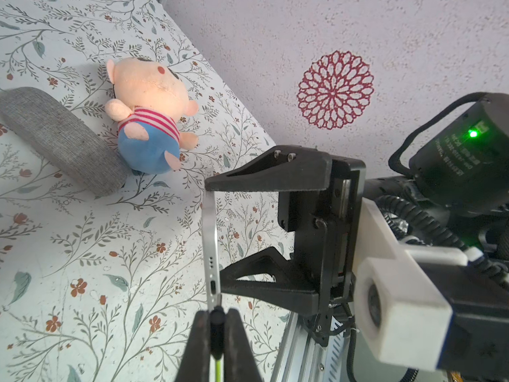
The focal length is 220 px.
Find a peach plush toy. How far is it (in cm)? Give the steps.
Location: (152, 102)
Endpoints: (150, 173), (151, 61)
Size in the image = sqrt((151 - 150)**2 + (173 - 61)**2) = 112 px
Actual size ~ 15.5 cm
Depth = focal length * actual size / size in the image = 220 * 15.5 / 112 = 30.4 cm
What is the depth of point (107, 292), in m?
0.249
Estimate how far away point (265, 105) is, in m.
0.666
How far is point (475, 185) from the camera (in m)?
0.140
